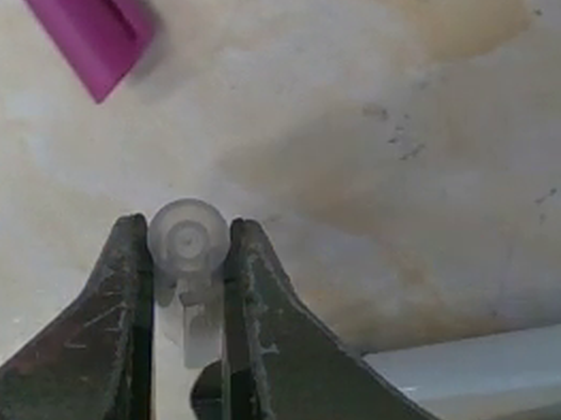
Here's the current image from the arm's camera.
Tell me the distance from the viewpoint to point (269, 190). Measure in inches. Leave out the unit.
6

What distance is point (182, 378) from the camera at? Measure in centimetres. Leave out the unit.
19

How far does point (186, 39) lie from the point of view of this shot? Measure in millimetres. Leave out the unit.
153

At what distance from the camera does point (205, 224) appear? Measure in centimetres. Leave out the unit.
16

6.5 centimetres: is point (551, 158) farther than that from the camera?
yes

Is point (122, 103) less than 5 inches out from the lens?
no

